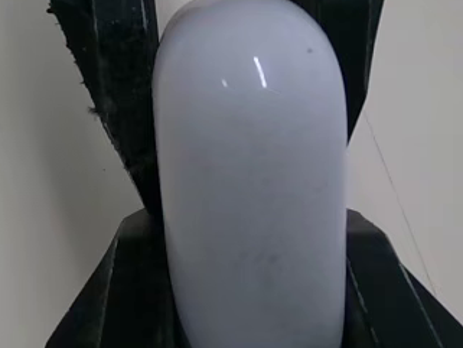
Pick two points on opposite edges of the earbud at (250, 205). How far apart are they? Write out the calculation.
Physical size ≈ 2.0 cm
Edge pixels: (163, 211), (343, 199)
Apparent size = √((343 − 163)² + (211 − 199)²) = 180 px
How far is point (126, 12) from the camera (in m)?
0.068
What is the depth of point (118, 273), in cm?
6.9
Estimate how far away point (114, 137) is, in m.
0.076
